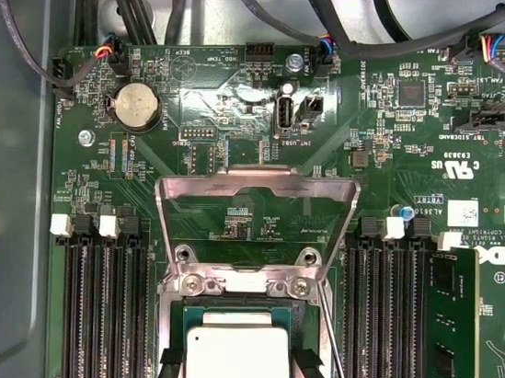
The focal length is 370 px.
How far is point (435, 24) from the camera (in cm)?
17.4
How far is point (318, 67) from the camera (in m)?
0.154
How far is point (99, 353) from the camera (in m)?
0.162
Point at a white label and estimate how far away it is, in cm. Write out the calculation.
Location: (463, 211)
Edges: (447, 213), (477, 213)
Size in pixels = 477 − 447 = 30 px
Real size ≈ 1.3 cm
Depth = focal length × real size / size in pixels = 370 × 1.3 / 30 = 16.0 cm
